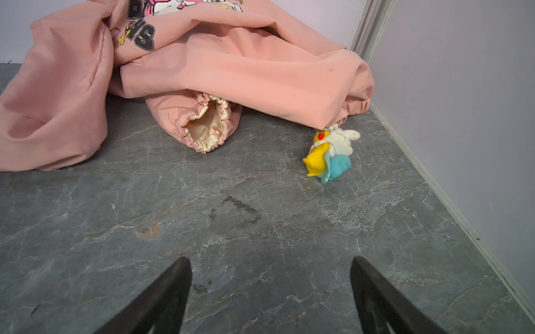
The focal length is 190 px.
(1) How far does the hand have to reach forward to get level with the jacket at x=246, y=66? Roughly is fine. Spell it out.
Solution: seventeen centimetres
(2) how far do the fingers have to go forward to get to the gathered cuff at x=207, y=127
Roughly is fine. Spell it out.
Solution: fifteen centimetres
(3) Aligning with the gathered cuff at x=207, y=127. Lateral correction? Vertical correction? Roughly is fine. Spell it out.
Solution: seven centimetres left, two centimetres up
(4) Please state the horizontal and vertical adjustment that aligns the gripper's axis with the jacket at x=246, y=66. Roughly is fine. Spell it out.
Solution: two centimetres left, eight centimetres up
